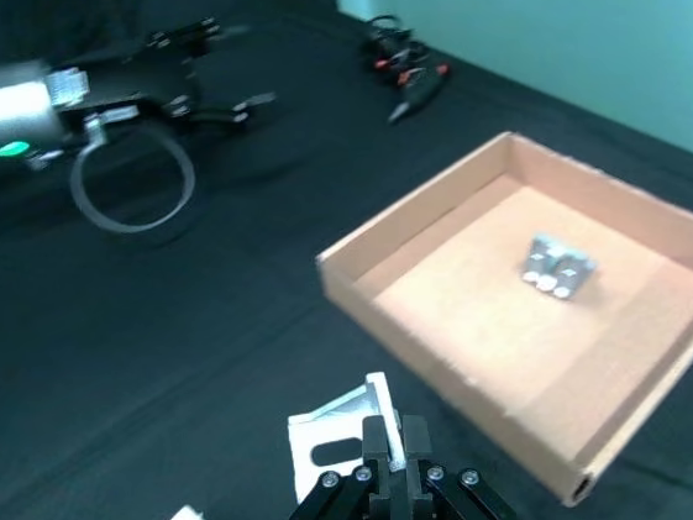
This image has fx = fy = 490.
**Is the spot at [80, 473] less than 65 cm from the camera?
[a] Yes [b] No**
a

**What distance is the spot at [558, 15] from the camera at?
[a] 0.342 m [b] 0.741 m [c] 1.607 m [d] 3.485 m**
b

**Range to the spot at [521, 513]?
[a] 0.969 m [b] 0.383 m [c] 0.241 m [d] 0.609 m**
c

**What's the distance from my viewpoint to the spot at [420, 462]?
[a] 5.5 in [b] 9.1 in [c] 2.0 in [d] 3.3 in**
a

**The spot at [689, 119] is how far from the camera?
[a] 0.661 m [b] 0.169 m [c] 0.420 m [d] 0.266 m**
a

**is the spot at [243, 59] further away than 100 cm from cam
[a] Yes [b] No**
b

